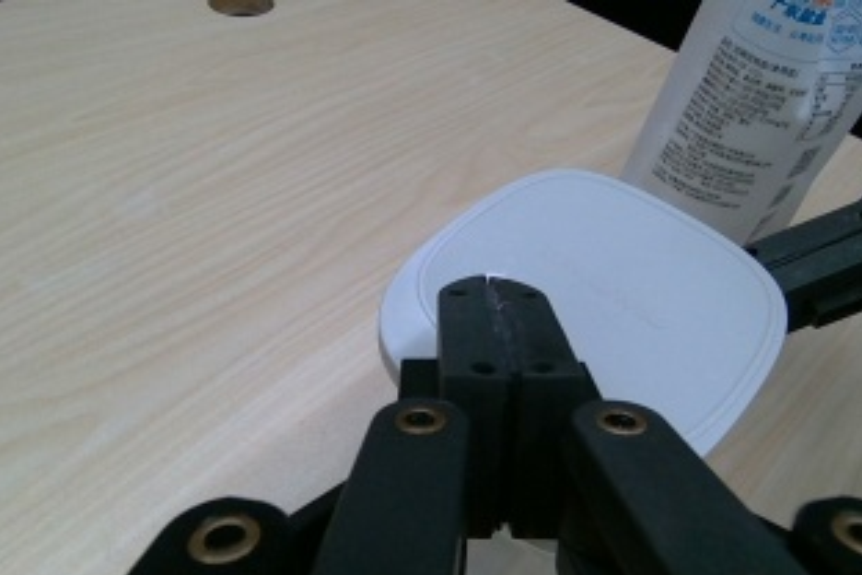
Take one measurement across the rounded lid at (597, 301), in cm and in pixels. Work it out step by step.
Actual size ≈ 7.4 cm
Edges: (413, 256), (780, 346)
Apparent size = √((780 - 413)² + (346 - 256)²) = 378 px
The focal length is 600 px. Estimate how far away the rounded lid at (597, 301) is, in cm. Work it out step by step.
Distance = focal length · actual size / apparent size = 600 · 7.4 / 378 = 11.7 cm
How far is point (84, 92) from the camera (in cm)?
36.0
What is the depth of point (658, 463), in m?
0.07
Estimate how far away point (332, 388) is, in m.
0.25
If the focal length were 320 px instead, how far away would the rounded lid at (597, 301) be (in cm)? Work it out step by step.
Distance = focal length · actual size / apparent size = 320 · 7.4 / 378 = 6.3 cm
